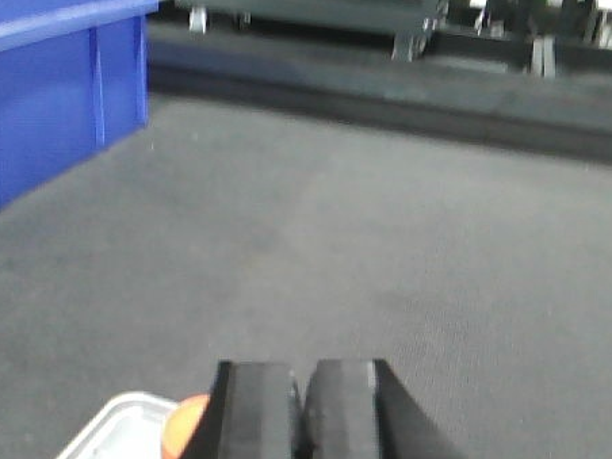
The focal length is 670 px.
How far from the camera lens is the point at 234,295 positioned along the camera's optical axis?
57.0cm

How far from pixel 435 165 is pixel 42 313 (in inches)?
20.81

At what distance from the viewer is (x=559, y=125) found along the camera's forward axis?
0.914m

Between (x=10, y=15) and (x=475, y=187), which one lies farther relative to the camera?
(x=10, y=15)

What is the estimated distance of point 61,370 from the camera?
46.9 centimetres

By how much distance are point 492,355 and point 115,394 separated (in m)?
0.281

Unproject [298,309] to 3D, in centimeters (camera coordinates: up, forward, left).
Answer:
(-6.7, 55.9, 0.6)

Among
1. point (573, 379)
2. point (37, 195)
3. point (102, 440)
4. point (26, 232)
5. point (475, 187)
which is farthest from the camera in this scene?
point (475, 187)

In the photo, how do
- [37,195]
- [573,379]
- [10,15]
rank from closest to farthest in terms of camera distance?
[573,379], [37,195], [10,15]

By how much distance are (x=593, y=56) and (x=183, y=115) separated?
3.910 feet

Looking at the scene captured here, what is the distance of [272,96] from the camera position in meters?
1.026

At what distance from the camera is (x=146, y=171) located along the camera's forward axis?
789 mm

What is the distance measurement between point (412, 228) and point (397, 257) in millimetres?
68

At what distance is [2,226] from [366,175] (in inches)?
16.35

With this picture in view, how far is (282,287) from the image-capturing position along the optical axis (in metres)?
0.587

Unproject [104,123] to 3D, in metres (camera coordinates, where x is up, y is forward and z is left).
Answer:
(0.130, 0.822, 0.247)

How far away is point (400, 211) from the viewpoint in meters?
0.742

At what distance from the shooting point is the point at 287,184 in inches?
30.95

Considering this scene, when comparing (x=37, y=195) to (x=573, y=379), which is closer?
(x=573, y=379)

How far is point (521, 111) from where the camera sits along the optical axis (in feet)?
3.027

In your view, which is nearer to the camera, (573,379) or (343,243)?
(573,379)

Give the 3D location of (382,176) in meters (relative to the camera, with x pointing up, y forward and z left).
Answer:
(0.065, 0.827, -0.094)

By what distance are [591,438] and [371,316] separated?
7.26 inches
